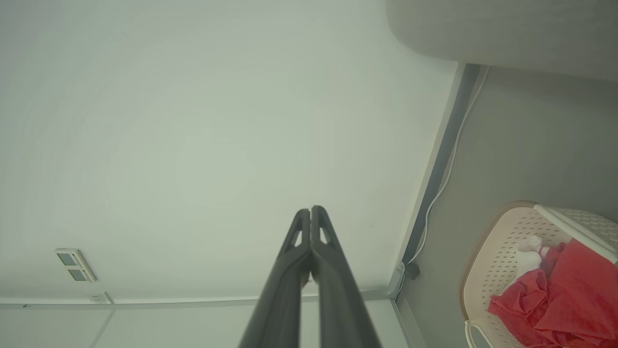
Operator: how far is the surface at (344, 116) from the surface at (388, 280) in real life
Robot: My estimate is 0.767 meters.
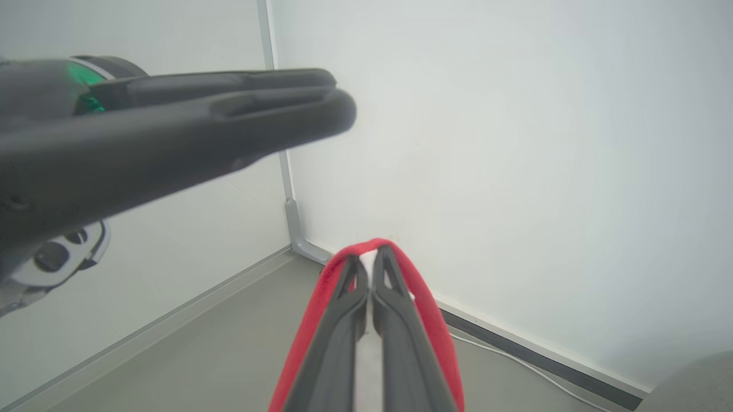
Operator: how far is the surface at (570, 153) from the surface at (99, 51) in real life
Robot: My estimate is 0.862 meters.
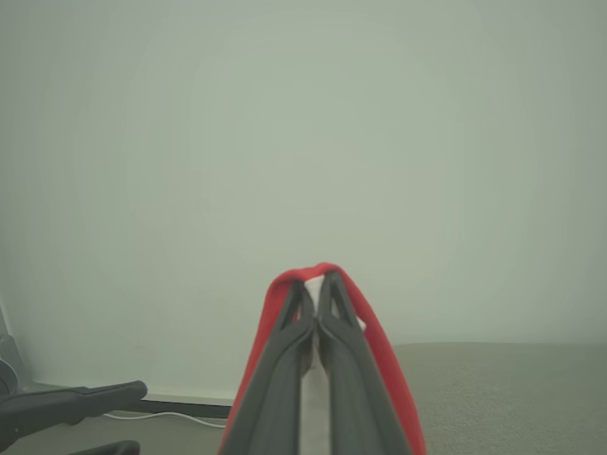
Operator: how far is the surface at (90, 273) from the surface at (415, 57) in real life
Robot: My estimate is 0.890 meters.
